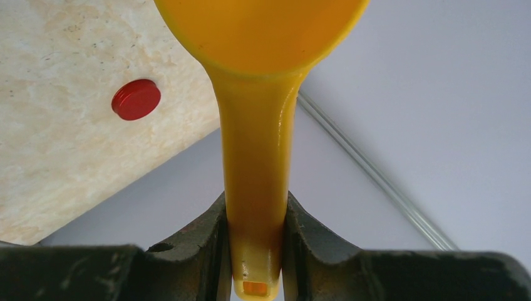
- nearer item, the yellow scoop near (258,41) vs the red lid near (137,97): The yellow scoop
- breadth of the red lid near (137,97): 6.1 cm
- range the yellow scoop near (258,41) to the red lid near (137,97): 32.8 cm
